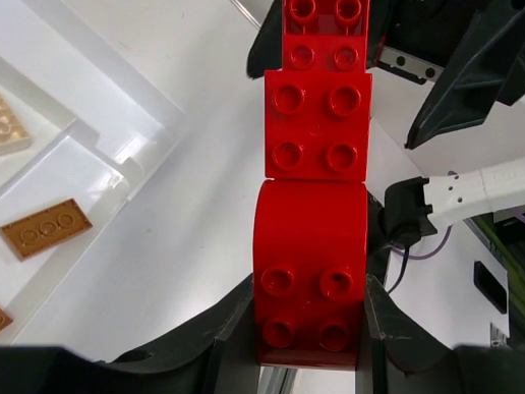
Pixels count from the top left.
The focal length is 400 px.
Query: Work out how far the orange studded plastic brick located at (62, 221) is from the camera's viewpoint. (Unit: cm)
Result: Maybe 36.1 cm.
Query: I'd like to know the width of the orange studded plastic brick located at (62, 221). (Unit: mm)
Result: 33 mm, roughly.
